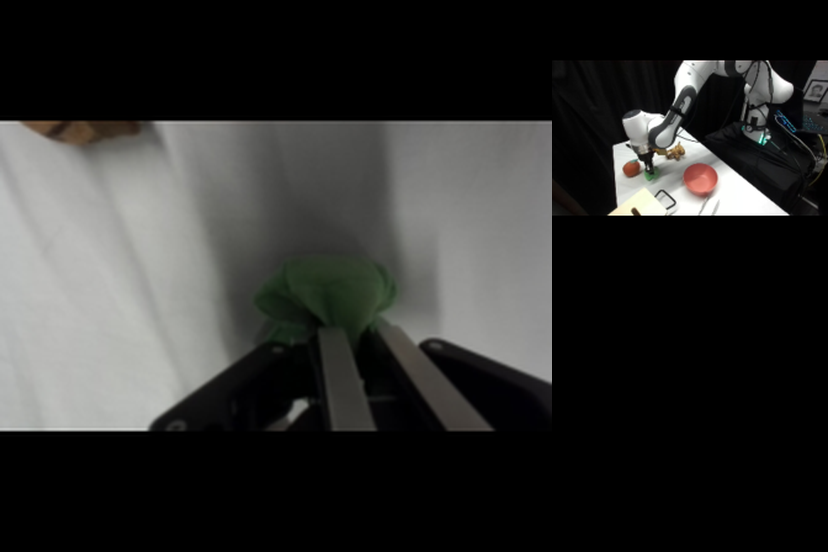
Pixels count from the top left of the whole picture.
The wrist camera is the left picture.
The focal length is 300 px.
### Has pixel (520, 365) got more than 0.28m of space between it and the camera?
no

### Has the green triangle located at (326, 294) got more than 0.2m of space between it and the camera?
no

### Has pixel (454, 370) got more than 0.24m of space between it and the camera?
no

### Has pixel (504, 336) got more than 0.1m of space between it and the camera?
yes

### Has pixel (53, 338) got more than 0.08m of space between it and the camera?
yes

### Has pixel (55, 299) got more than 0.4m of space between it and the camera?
no

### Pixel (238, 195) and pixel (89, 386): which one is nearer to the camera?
pixel (238, 195)

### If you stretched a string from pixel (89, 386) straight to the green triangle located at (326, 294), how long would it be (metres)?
0.171m

